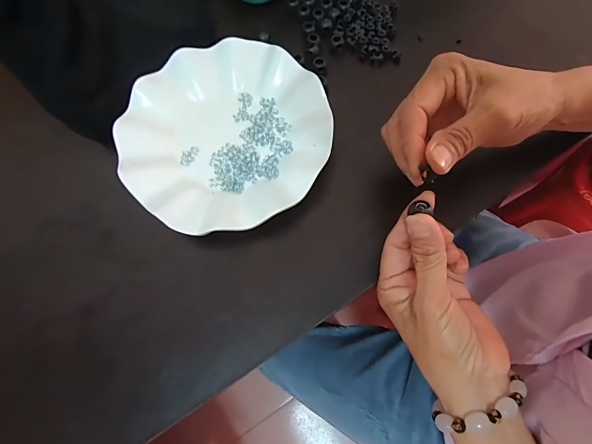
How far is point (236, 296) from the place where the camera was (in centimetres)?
30.0

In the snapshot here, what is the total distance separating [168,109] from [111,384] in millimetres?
239

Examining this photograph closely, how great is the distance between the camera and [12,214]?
34.2 cm

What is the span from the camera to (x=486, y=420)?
0.644 ft

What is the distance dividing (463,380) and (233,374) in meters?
0.166

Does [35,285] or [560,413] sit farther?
[35,285]

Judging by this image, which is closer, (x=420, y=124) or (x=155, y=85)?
(x=420, y=124)

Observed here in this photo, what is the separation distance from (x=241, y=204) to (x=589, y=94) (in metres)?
0.273

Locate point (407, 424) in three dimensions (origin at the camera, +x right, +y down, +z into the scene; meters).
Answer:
(0.129, 0.232, 0.387)

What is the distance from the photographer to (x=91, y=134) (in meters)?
0.354

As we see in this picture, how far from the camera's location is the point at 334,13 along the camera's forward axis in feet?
1.174

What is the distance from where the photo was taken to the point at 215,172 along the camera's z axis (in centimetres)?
32.2

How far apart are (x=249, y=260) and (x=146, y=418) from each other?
138 millimetres

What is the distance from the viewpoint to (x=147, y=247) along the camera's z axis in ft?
1.051

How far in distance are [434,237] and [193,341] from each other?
0.678 ft

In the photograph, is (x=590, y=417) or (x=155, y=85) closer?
(x=590, y=417)

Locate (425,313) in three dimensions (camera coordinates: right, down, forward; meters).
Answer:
(0.079, 0.056, 0.206)

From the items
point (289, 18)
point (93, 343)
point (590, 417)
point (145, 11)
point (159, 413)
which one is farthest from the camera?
point (289, 18)

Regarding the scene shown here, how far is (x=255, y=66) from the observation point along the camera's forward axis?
0.343 metres

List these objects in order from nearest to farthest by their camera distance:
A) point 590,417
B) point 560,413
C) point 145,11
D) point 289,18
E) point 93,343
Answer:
point 590,417 → point 560,413 → point 93,343 → point 145,11 → point 289,18

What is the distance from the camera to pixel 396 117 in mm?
235

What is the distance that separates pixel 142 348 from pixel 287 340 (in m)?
0.120

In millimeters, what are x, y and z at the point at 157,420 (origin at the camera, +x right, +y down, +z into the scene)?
(-101, 147, 270)
